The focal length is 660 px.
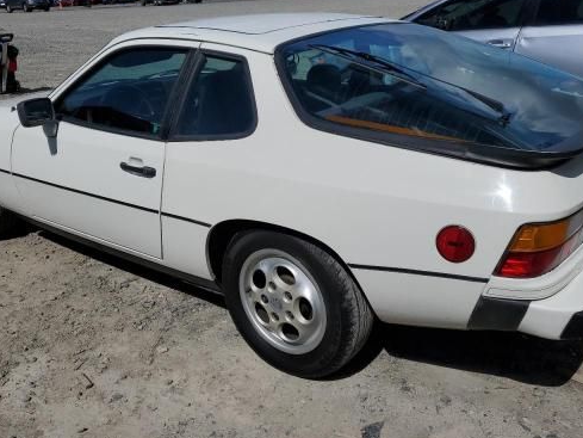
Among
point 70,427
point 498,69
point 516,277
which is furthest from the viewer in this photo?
point 498,69

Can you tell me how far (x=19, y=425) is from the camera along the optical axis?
283 cm

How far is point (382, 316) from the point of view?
2.73 metres

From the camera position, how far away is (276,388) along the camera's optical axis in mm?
3000

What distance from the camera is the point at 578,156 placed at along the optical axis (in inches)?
99.8

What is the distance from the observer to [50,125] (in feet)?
12.1

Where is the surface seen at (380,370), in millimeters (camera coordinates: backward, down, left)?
(-3078, 706, -417)

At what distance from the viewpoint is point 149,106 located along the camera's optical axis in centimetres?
339

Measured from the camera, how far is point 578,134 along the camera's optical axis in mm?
2552

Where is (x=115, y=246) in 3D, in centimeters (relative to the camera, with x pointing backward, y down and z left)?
(-361, 15, 97)

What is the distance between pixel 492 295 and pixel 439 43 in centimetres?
163

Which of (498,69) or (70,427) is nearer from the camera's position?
(70,427)

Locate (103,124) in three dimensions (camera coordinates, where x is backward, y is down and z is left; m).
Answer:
(-3.53, -0.50, 1.01)

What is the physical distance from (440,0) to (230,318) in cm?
445

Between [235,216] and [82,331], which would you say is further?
[82,331]

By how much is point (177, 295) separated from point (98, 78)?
1.31 meters

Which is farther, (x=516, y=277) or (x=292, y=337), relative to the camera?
(x=292, y=337)

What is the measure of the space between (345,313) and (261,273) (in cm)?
47

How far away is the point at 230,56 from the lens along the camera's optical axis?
9.98 feet

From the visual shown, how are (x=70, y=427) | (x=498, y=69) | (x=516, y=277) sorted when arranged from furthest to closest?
(x=498, y=69), (x=70, y=427), (x=516, y=277)

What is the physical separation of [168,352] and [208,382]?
35cm

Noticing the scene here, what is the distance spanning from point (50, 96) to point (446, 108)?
2.39 meters

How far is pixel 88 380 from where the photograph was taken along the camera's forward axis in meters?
3.12
